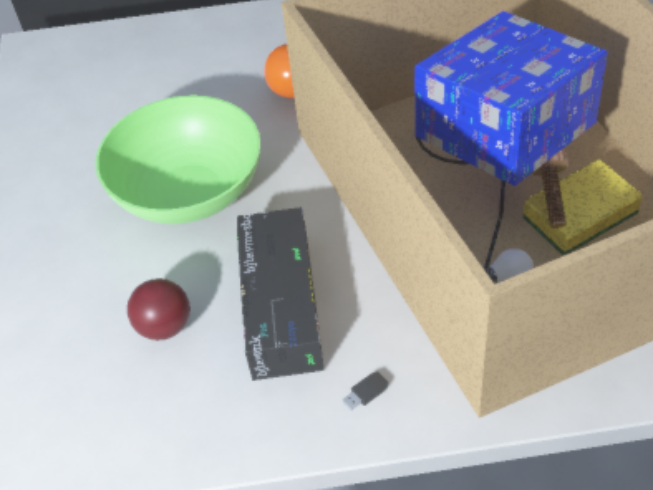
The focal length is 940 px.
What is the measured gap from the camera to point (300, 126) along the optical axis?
1.02 metres

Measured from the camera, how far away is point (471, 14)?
1010mm

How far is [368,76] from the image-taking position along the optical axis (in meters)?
1.01

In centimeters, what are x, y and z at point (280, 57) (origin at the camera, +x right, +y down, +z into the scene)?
(-5.0, -20.6, 104.0)

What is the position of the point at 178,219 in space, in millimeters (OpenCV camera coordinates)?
(-143, -25, 914)

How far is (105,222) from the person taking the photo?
0.98 meters

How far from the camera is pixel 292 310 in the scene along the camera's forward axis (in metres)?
0.83

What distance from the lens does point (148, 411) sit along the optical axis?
82.5 cm

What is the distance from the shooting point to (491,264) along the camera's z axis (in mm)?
896

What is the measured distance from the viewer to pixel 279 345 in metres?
0.80

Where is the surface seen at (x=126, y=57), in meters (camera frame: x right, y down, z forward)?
(-0.241, -0.227, 1.151)

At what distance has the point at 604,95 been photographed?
3.217 ft

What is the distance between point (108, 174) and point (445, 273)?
0.40 metres
